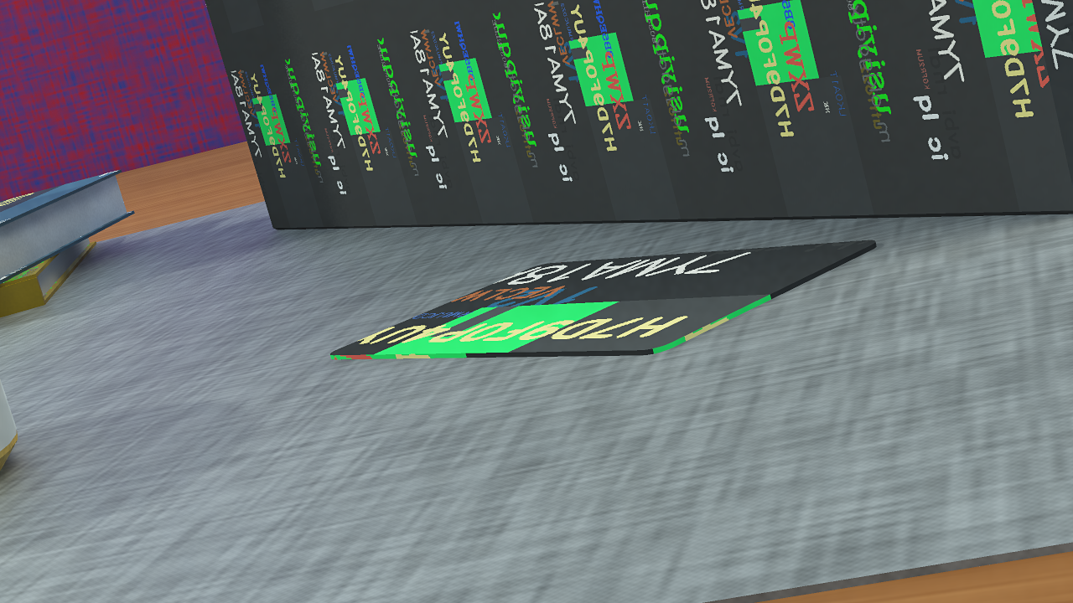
1. What's the z-distance of the card at pixel (605,305) from the camera, in inches? Reply in plain English.
The distance between the lens and the card at pixel (605,305) is 12.2 in.
2. Tell me which of the surface at (355,582) and the surface at (231,126) is more distant from the lens. Reply in plain English.
Depth comparison of the surface at (355,582) and the surface at (231,126): the farther is the surface at (231,126).
3. Can you tell me whether the surface at (396,358) or the surface at (538,188) is closer to the camera? Reply in plain English.
Checking the surface at (396,358) against the surface at (538,188), the one with less depth is the surface at (396,358).
4. Depth estimate for the surface at (85,425), please. (Unit: inches) Reply in plain English.
The depth of the surface at (85,425) is 13.2 in.
5. the surface at (351,77) or the surface at (966,92) nearer to camera
Reply in plain English.
Of the surface at (966,92) and the surface at (351,77), the one nearer the lens is the surface at (966,92).
